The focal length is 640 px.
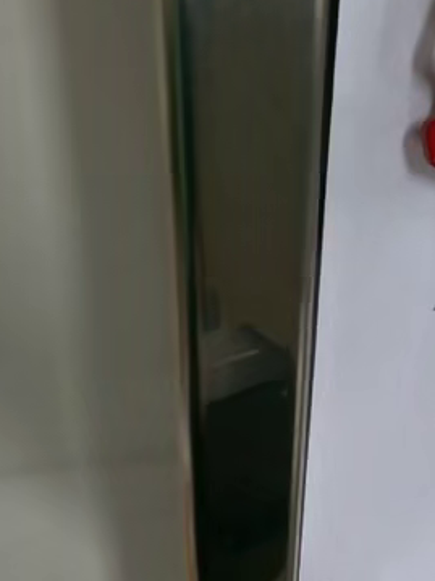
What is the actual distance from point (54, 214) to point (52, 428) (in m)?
0.034

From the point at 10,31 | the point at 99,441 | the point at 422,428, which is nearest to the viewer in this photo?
the point at 10,31

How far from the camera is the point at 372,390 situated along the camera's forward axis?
0.121 m

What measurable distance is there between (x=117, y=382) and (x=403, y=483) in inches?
2.74

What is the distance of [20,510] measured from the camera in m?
0.104

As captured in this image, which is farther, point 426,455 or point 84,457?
point 426,455

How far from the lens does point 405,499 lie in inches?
5.25

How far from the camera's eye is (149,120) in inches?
3.47

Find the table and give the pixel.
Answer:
[18, 350]

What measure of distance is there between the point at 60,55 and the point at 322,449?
0.083m

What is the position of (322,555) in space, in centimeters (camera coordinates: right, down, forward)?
(2.3, 5.9, 13.6)

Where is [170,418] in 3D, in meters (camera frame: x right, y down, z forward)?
(-0.008, 0.021, 0.104)

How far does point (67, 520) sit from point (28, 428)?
0.77 inches

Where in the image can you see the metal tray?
[256, 188]

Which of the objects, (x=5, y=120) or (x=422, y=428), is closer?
(x=5, y=120)

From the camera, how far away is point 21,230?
89mm

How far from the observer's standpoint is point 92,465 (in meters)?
0.104

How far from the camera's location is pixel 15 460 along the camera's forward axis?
0.100 metres

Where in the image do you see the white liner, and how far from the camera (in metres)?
(408,510), 0.135 metres

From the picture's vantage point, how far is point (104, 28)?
0.273 ft
